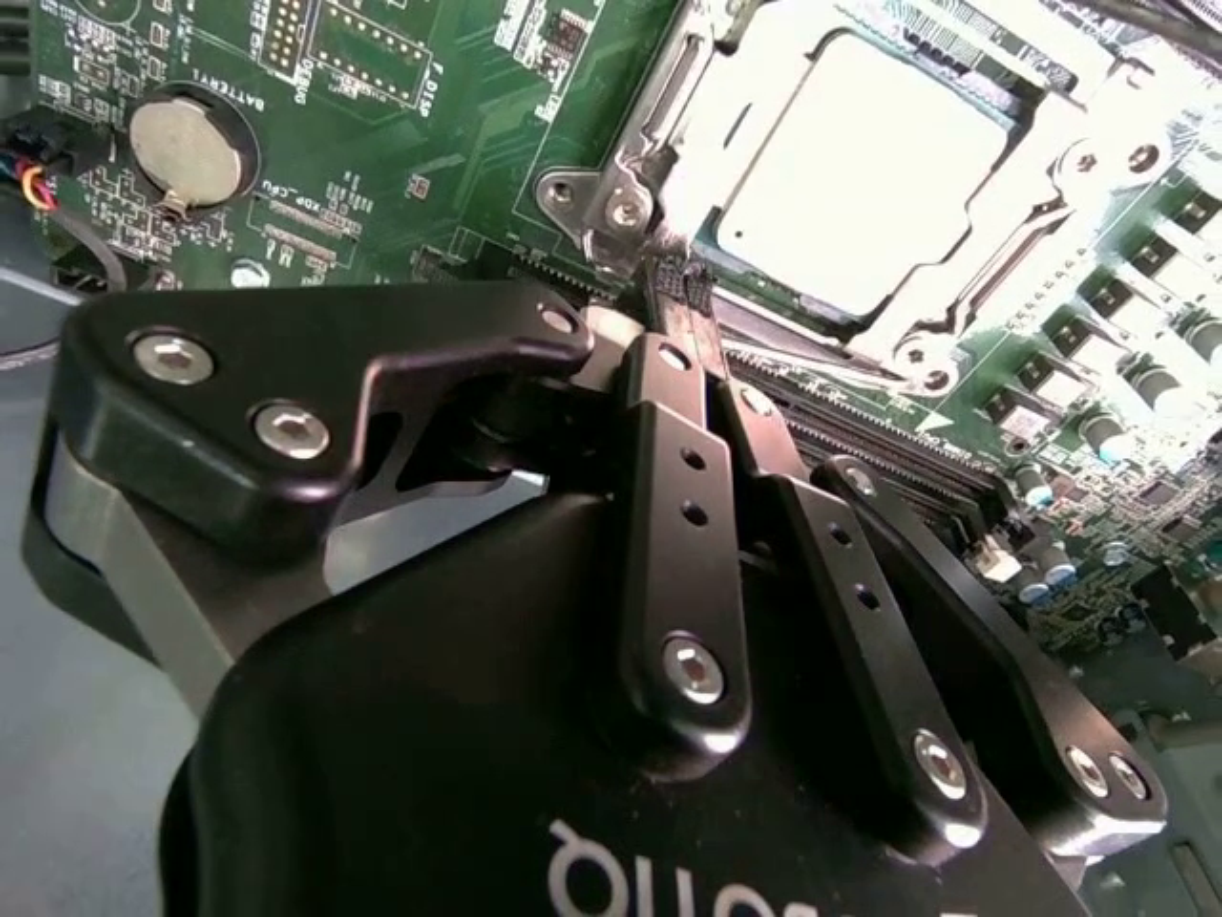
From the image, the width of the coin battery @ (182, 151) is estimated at 2 centimeters.
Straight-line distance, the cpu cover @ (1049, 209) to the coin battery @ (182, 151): 16 centimeters.
